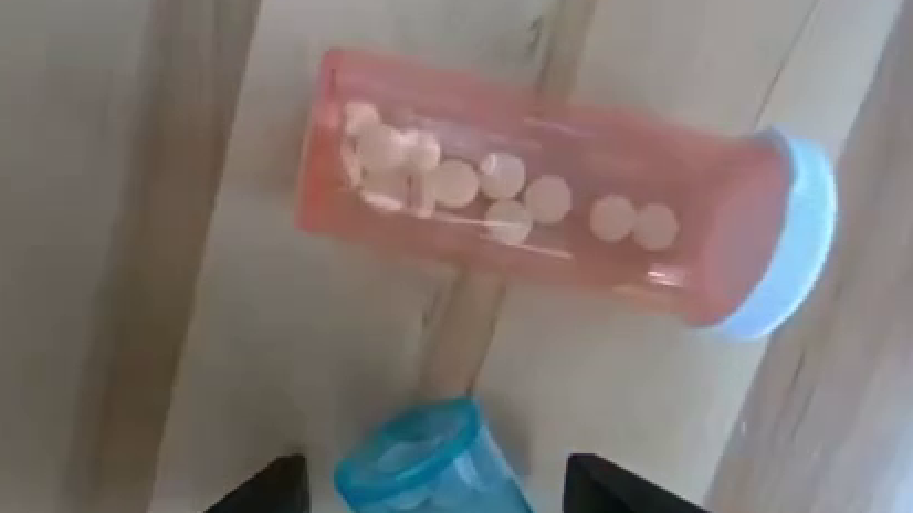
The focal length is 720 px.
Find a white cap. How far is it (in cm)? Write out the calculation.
Location: (785, 286)
Edge pixels: (754, 340), (809, 142)
Span in the image = √((809 - 754)² + (340 - 142)²) = 205 px
True span ≈ 2.5 cm
Depth = focal length · true span / span in the image = 720 · 2.5 / 205 = 8.8 cm
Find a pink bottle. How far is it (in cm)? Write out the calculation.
Location: (469, 173)
Edge pixels: (305, 144), (830, 249)
Span in the image = √((830 - 305)² + (249 - 144)²) = 535 px
True span ≈ 6.8 cm
Depth = focal length · true span / span in the image = 720 · 6.8 / 535 = 9.2 cm
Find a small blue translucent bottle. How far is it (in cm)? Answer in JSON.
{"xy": [425, 480], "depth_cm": 10.2}
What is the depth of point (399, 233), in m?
0.102
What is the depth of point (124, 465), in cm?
10.6
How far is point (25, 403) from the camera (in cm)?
10.2
